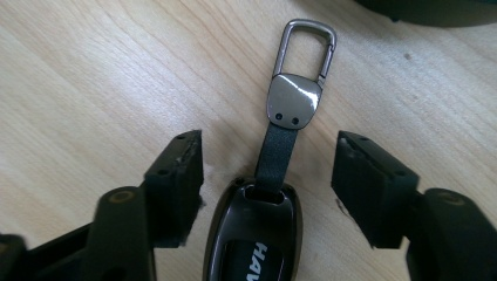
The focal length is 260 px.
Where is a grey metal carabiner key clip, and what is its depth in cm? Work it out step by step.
Position in the image: (294, 96)
Opposite edges: (286, 128), (314, 21)
Span in the image = √((314 − 286)² + (128 − 21)²) = 111 px
Real span ≈ 4.4 cm
Distance from the camera = focal length × real span / span in the image = 260 × 4.4 / 111 = 10.3 cm
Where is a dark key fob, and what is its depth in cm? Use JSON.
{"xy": [254, 242], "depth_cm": 10.2}
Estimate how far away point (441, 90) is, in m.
0.10
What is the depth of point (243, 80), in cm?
10.9
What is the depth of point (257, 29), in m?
0.10
